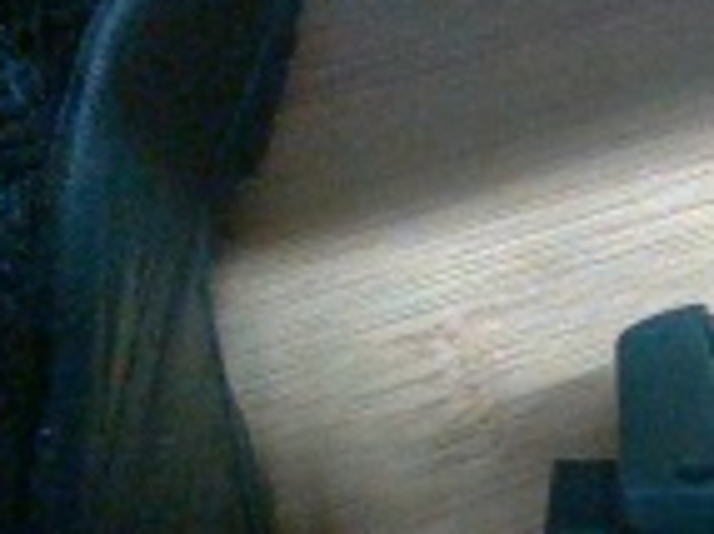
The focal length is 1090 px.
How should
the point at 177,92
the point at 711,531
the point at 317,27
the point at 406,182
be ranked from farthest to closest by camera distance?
1. the point at 317,27
2. the point at 406,182
3. the point at 177,92
4. the point at 711,531

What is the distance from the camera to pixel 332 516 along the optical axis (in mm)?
114

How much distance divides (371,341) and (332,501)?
0.02m

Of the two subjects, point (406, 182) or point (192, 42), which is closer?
point (192, 42)

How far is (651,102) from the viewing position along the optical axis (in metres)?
0.14

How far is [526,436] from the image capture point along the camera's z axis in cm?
11.5

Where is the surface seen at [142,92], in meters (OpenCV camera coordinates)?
(-0.018, -0.015, 0.104)

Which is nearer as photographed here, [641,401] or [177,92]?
[641,401]

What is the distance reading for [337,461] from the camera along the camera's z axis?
11.8 cm

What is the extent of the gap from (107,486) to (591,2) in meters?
0.10

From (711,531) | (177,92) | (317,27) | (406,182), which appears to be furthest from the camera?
(317,27)

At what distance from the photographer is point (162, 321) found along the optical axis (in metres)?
0.10

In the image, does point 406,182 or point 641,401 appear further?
point 406,182

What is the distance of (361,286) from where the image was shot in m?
0.13

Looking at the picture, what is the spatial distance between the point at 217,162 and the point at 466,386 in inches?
1.69

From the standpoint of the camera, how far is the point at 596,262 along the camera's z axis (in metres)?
0.13

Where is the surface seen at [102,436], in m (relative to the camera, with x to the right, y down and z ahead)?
(-0.018, 0.013, 0.085)

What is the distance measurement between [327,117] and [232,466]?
0.180 feet

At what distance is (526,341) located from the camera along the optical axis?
0.402 ft

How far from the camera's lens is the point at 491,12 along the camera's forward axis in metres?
0.16

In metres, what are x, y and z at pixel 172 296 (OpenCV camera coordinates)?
(-0.016, 0.003, 0.103)
